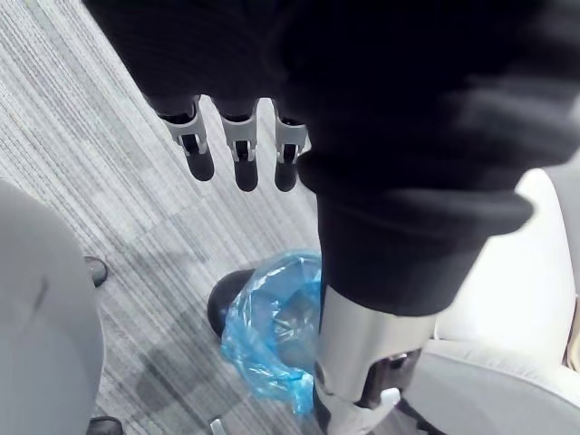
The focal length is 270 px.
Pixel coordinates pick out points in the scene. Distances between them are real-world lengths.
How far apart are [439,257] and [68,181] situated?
2.018 ft

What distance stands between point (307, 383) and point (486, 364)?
288 mm

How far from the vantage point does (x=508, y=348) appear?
43.1 cm

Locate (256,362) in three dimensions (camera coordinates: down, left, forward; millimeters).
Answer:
(174, 51, 350)

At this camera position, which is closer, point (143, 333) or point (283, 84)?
point (283, 84)

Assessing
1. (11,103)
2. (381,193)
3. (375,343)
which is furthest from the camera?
(11,103)

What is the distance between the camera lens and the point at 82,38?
516mm

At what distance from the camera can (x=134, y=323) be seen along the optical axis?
51.6 cm

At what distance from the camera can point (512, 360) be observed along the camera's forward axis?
409 mm

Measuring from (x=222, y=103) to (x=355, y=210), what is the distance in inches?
2.07

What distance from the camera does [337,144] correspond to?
0.057 meters

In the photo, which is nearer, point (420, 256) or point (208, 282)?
point (420, 256)

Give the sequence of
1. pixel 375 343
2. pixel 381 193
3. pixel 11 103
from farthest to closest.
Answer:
pixel 11 103
pixel 375 343
pixel 381 193

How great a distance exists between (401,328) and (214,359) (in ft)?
1.981

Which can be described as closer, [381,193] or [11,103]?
[381,193]

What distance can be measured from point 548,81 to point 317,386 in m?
0.108

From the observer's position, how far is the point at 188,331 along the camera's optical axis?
0.561m

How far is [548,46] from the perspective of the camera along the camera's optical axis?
3.7 centimetres

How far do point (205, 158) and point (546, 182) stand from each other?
947 millimetres

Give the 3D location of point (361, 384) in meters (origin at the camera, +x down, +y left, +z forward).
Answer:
(0.052, -0.021, 0.090)

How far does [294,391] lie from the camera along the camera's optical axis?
0.345 meters

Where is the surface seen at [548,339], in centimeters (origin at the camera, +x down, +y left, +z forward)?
(23.6, -52.8, 56.6)

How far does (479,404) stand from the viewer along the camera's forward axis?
48.6 cm
